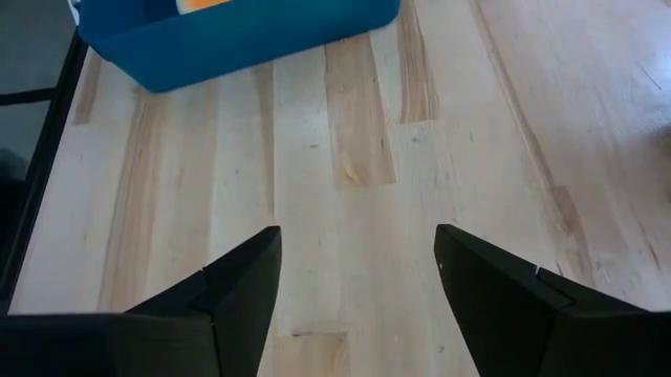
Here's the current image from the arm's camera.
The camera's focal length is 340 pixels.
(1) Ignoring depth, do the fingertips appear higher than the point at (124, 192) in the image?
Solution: No.
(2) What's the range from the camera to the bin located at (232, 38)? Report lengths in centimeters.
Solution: I'd say 26.3 cm.
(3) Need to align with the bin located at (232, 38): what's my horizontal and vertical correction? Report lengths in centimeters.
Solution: Roughly 9.0 cm left and 7.2 cm up.
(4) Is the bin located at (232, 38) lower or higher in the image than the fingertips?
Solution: The bin located at (232, 38) is higher in the image.
